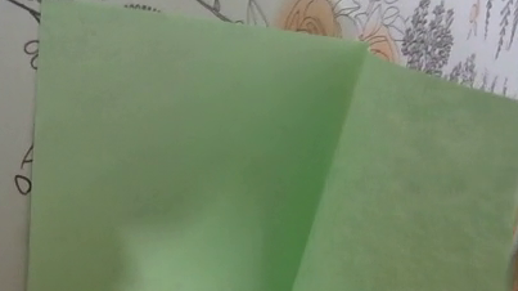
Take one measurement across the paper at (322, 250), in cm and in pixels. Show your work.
Real span ~ 7.3 cm
Edges: (32, 216), (503, 272)
Apparent span = sqrt((503 - 32)**2 + (272 - 216)**2) = 474 px
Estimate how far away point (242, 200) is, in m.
0.121
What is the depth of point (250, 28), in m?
0.109
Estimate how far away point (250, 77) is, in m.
0.111
